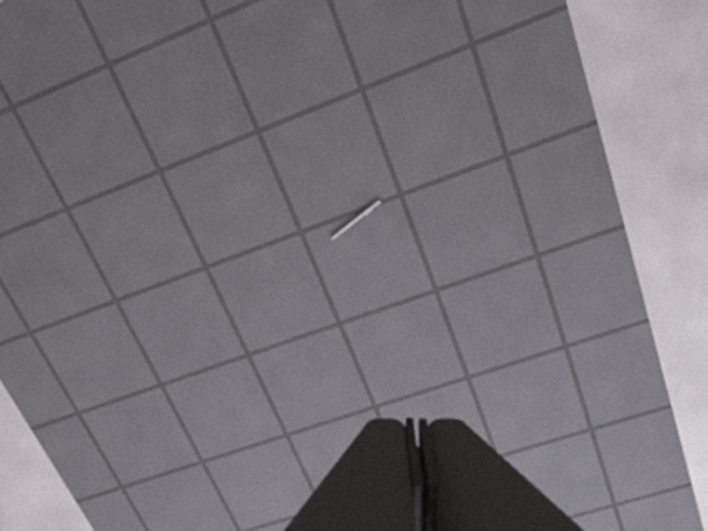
Operator: depth check: point 154,478 vs point 609,280, which is farther
Tell me briefly.
Robot: Point 154,478.
Operator: Could you estimate how far point 561,28 is from the camera? Answer in a sentence.
Robot: The camera is 28.6 cm from point 561,28.
Operator: From where the camera is, is point 462,50 the more distant one compared to point 441,372? Answer yes or no.
Robot: no
Operator: If I drew a straight line from point 561,28 to point 65,280, how long would it be? Answer in a sentence.
Robot: It comes to 29.1 cm.
